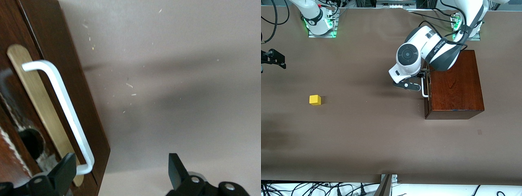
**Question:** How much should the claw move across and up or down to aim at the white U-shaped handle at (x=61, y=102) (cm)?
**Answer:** left 7.2 and up 5.7

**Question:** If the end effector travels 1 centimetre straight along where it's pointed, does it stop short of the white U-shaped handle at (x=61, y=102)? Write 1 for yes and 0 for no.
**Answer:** 1

